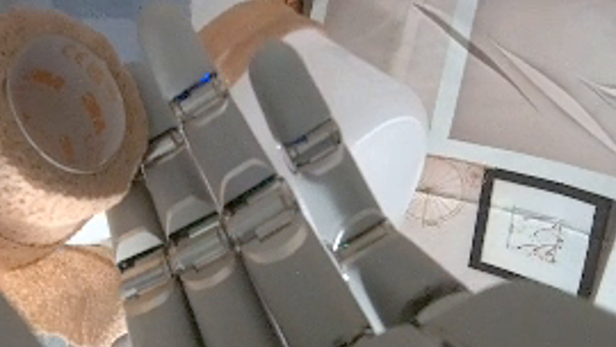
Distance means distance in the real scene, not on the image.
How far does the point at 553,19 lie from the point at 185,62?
484 mm

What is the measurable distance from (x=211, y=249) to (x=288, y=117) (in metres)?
0.039

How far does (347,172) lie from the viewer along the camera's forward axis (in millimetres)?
128

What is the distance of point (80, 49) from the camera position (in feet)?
0.372

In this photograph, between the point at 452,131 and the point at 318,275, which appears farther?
the point at 452,131

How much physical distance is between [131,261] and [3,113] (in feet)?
0.142

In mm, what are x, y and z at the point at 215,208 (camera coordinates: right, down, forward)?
(-22, 8, 116)

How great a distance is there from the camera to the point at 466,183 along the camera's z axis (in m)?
0.579

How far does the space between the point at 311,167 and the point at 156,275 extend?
4.5 cm

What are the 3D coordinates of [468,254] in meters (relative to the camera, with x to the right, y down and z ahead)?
(0.159, 0.082, 0.585)

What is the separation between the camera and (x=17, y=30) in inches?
4.06

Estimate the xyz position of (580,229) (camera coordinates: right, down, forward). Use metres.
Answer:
(0.238, 0.052, 0.539)

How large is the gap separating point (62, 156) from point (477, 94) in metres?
0.515

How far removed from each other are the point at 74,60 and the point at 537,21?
0.508 meters

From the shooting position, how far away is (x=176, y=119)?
4.85 inches

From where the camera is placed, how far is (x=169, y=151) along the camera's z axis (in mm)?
122

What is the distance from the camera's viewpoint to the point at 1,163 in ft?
0.306

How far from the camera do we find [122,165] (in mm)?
112

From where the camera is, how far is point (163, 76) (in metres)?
0.124
